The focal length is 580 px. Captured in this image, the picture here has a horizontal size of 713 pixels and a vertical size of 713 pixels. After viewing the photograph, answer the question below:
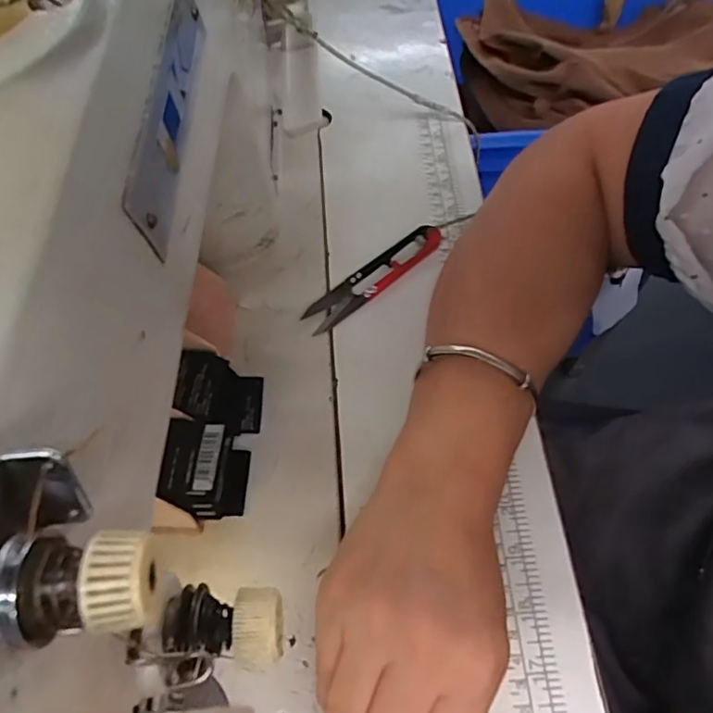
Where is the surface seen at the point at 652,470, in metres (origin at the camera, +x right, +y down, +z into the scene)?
(0.242, 0.093, 0.476)

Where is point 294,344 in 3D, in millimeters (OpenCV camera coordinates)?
(-37, -7, 355)

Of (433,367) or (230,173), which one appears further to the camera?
(230,173)

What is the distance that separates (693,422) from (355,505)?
0.342m

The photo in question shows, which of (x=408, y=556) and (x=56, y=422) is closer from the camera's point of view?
(x=56, y=422)

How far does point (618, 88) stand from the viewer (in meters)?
0.612

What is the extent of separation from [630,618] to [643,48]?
63.5cm

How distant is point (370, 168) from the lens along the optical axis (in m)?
0.419

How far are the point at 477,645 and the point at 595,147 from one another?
25.5 cm

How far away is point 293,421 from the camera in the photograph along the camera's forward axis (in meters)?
0.330

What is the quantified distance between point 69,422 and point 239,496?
19.7cm

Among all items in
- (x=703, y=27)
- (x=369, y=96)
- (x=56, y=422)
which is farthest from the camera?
(x=703, y=27)

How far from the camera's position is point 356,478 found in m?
0.313

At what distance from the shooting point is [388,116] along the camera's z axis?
441 mm

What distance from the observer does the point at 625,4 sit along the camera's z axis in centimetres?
72.2

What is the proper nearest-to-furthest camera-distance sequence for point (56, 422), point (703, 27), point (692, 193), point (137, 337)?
point (56, 422)
point (137, 337)
point (692, 193)
point (703, 27)

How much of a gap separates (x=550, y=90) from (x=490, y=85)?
0.060 m

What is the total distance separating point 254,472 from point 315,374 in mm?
68

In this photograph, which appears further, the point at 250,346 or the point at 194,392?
the point at 250,346

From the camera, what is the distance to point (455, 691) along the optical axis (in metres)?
0.206

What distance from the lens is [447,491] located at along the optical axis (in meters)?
0.254

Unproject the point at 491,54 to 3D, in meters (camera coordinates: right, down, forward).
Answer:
(0.144, -0.324, 0.625)

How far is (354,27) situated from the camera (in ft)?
1.753
